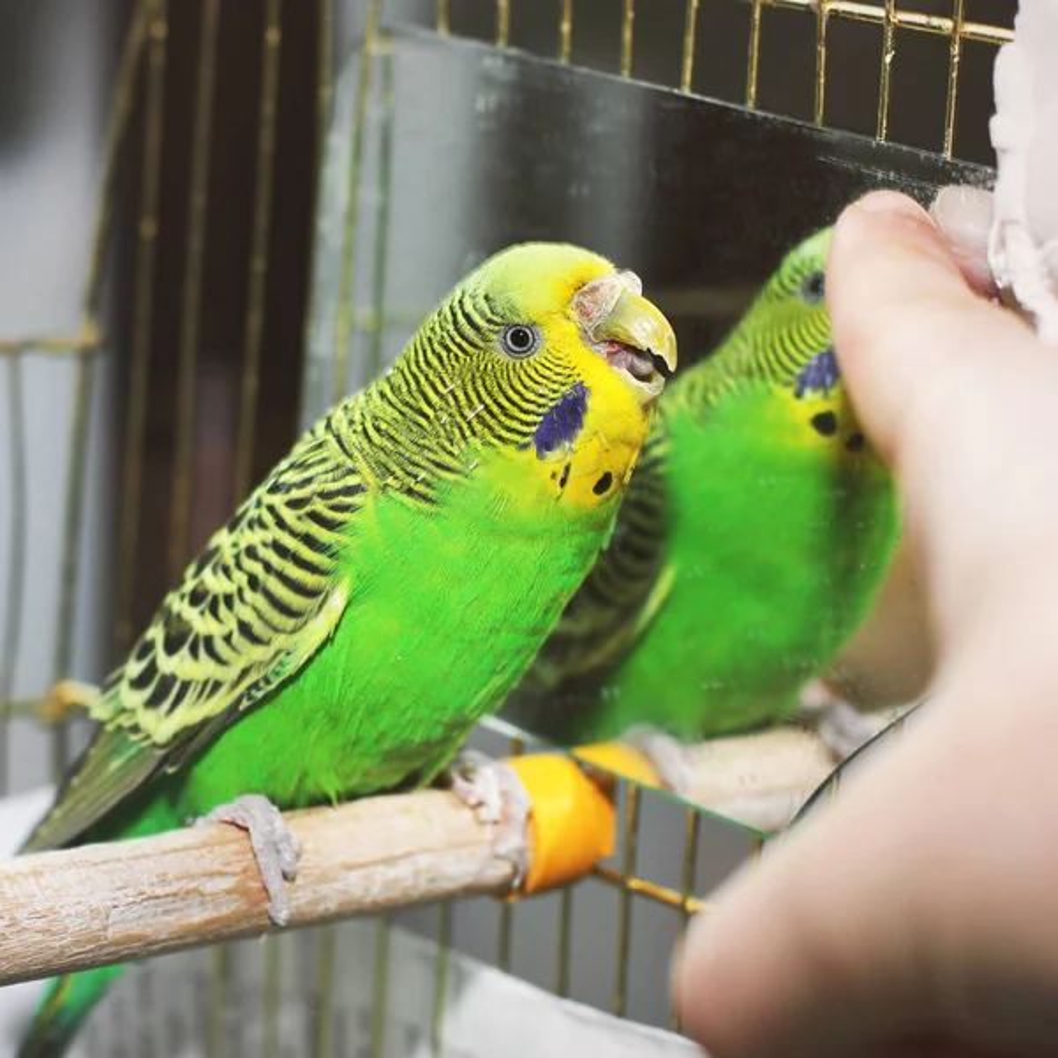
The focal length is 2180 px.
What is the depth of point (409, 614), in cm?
33.4
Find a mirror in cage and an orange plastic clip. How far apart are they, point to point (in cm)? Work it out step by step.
Mirror in cage: at (713, 473), depth ≈ 34.8 cm
Orange plastic clip: at (563, 820), depth ≈ 37.6 cm
Offset across the image ≈ 6.4 cm
Depth offset = 37.6 − 34.8 = 2.8 cm
Distance = √(offset across the image² + depth offset²) = √(6.4² + 2.8²) = 7.0 cm
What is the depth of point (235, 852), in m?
0.34
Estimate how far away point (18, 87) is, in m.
0.40
